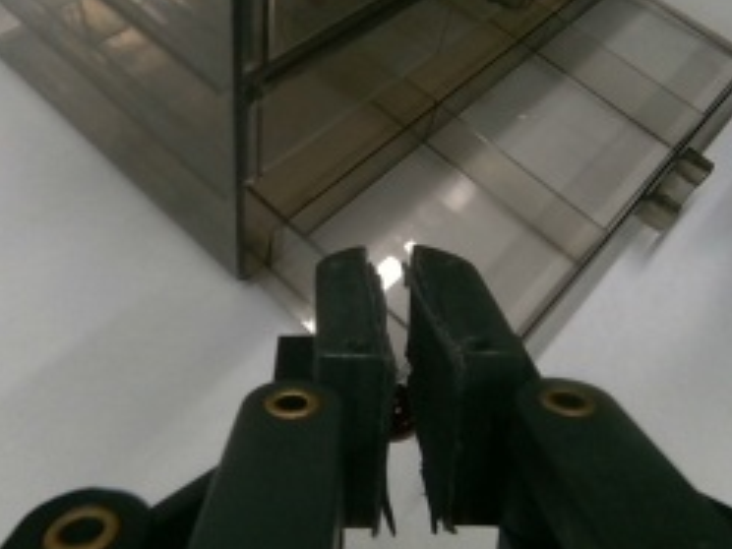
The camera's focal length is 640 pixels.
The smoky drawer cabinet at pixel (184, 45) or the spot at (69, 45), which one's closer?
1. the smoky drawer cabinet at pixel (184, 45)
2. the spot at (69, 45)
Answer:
1
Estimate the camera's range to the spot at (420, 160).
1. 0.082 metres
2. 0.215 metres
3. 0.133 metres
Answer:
2
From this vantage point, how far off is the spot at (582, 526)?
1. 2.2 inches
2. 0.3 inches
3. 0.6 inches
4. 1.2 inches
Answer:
1
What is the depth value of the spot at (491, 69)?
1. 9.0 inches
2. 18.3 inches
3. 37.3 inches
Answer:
1
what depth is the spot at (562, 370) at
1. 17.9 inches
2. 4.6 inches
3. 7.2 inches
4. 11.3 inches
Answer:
3
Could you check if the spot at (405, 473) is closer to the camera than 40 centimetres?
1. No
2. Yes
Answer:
2
